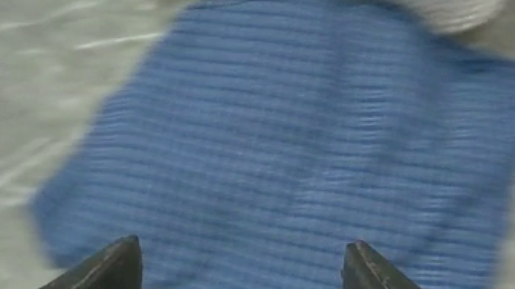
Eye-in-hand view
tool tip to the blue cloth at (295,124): 24 cm
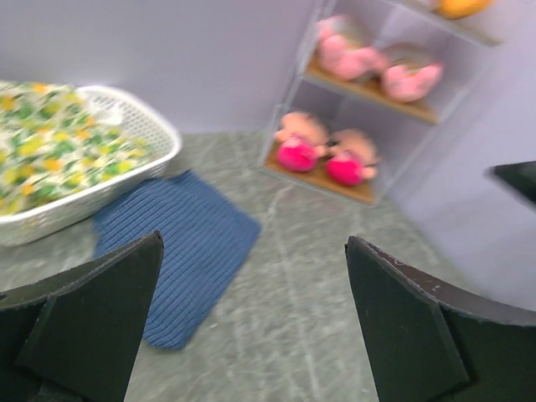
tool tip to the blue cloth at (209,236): 40 cm
